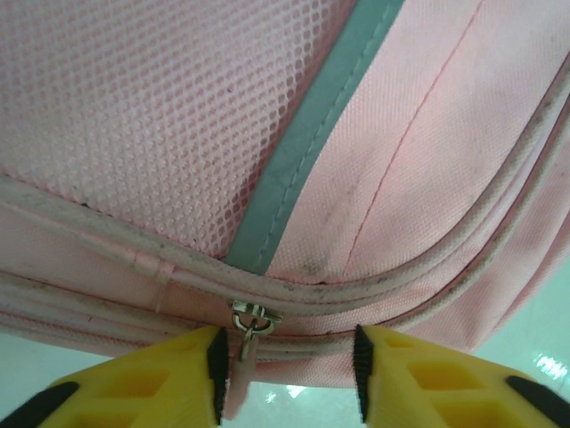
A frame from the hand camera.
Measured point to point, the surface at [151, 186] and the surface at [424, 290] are 3 inches apart.
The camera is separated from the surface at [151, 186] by 3 inches.
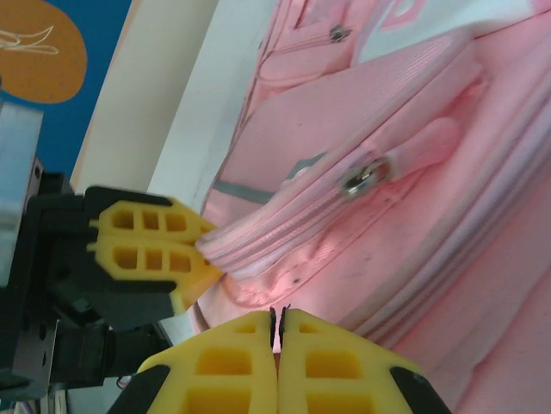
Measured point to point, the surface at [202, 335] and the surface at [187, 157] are 21 inches apart.
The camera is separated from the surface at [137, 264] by 6 inches.
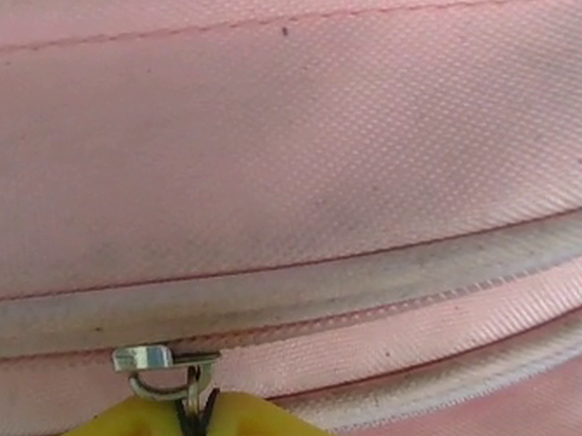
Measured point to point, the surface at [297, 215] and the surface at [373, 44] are 1 inch apart.
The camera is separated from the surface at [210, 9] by 3 inches.
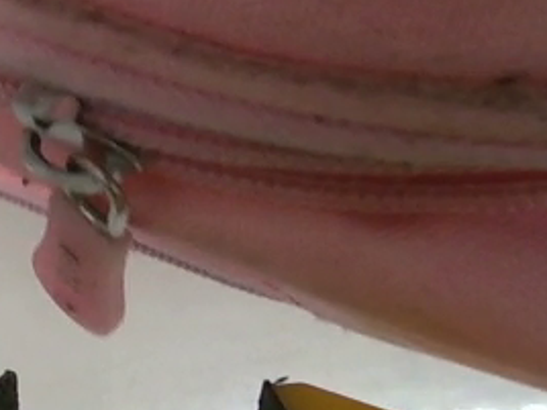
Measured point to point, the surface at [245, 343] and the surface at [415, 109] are 4 inches apart.
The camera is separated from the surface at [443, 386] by 7 inches.
